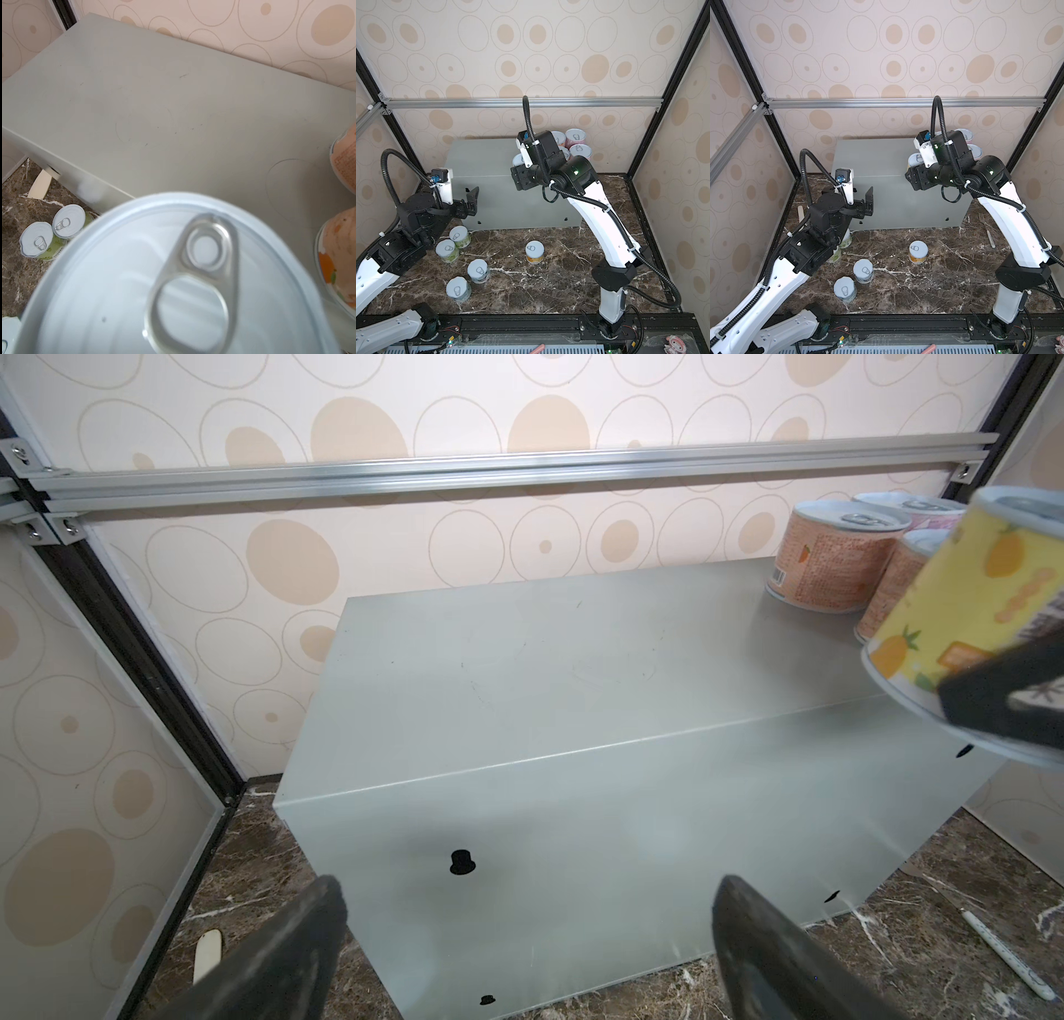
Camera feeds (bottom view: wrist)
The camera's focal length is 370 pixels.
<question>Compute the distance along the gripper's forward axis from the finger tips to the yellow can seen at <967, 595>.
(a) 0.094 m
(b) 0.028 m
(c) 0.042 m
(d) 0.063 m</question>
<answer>(d) 0.063 m</answer>
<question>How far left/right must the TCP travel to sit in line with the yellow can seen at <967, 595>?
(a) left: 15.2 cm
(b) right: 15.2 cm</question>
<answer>(b) right: 15.2 cm</answer>
